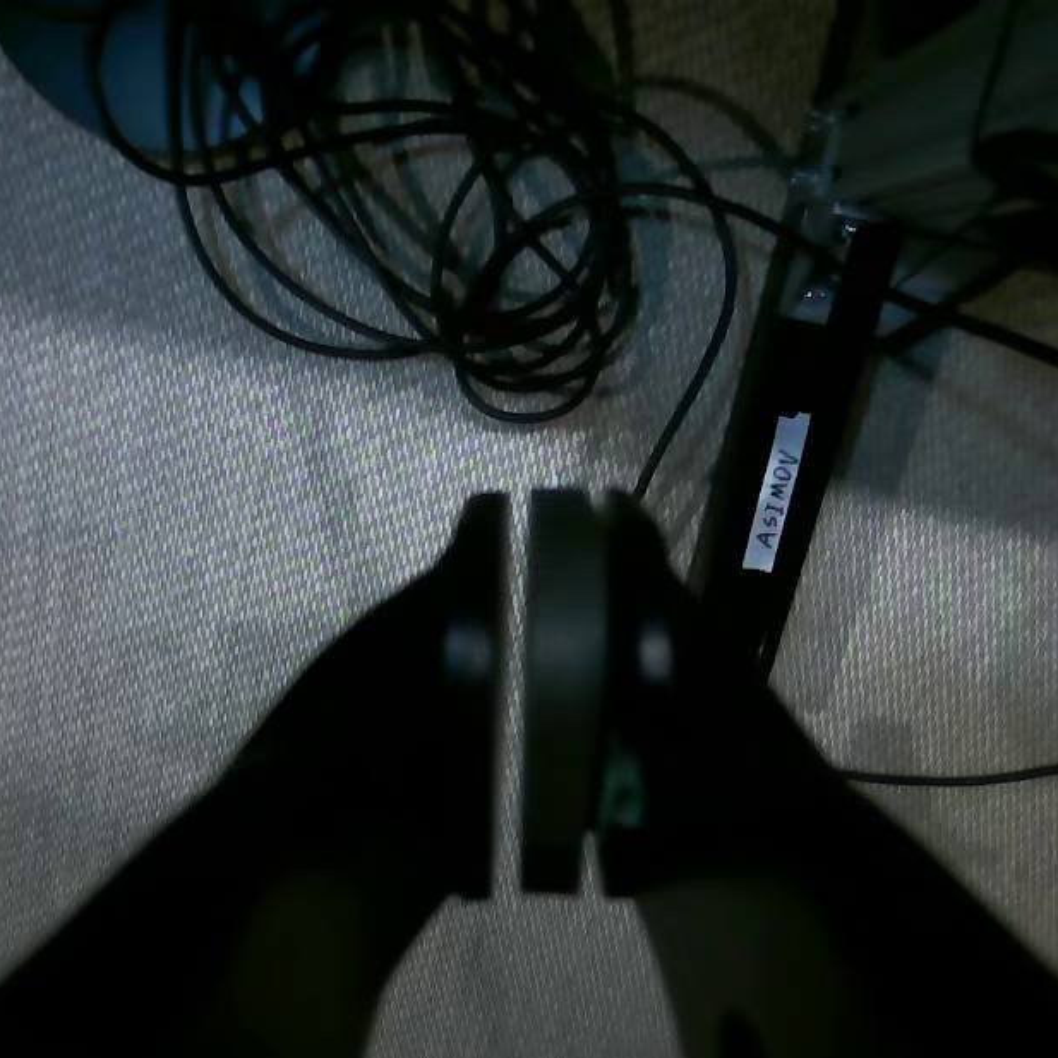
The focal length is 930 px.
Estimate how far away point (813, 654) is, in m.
0.774
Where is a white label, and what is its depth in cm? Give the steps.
Position in the image: (789, 463)
Edges: (757, 570), (796, 414)
Size in the image = √((796 − 757)² + (570 − 414)²) = 161 px
Physical size ≈ 11.3 cm
Depth = focal length × physical size / size in the image = 930 × 11.3 / 161 = 65.3 cm
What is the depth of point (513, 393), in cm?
70.0
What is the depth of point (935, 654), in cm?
77.2
